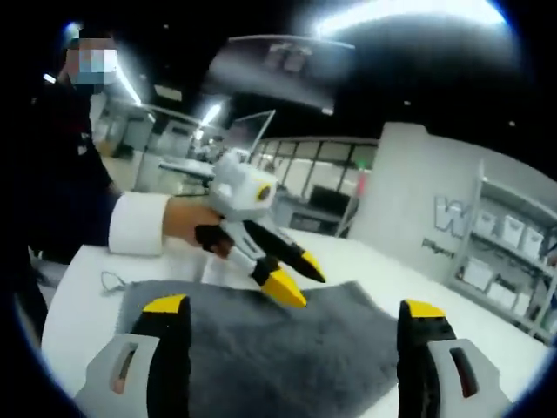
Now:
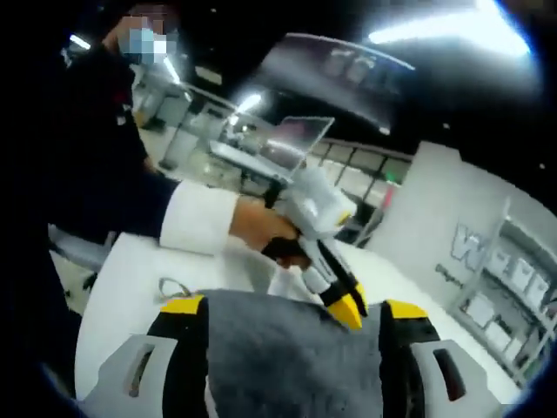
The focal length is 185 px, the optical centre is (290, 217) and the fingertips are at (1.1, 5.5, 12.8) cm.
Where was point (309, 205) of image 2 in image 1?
[224, 188]
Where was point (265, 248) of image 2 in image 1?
[199, 242]
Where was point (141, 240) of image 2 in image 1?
[96, 250]
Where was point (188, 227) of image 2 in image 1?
[128, 231]
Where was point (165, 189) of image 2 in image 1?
[109, 202]
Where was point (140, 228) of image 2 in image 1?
[92, 239]
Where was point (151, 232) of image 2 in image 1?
[101, 241]
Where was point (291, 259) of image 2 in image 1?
[223, 246]
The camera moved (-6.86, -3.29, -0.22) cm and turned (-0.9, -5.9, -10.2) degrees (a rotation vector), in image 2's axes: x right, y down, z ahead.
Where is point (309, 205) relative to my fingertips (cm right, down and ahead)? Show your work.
Same point in image 1: (224, 188)
Lens distortion: small
Without the rotation = (224, 188) rotated by (0.9, 5.9, 10.2) degrees = (251, 177)
Parallax in x = 251 - 309 = -58 px
Pixels from centre = 251 - 290 = -39 px
Depth = (focal length × move right - pixels from centre × move ahead) / parallax = (185 × (-6.86) - (-39) × (-0.22)) / (-58) = (-1269.1 - 8.58) / (-58) = -1277.68 / (-58) = 22.0 cm
Right of the camera = (x - centre x) × depth / focal length = (309 - 290) × 22.0 / 185 = 2.3 cm
Down from the camera = (y - centre y) × depth / focal length = (205 - 217) × 22.0 / 185 = -1.4 cm
Offset = (right, down, depth) - fingertips = (2.3, -1.4, 22.0) - (1.1, 5.5, 12.8) = (1.2, -6.9, 9.2) cm
If I closed now, would that point be between the fingertips? no
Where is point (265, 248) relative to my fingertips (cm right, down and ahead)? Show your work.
Same point in image 1: (199, 242)
Lens distortion: too large to triangulate
Estimated depth ≈ 24.6 cm
Right of the camera ≈ -3.3 cm
Down from the camera ≈ 4.3 cm
Offset = (right, down, depth) - fingertips = (-3.3, 4.3, 24.6) - (1.1, 5.5, 12.8) = (-4.4, -1.2, 11.8) cm
If I closed now, would that point be between the fingertips? no
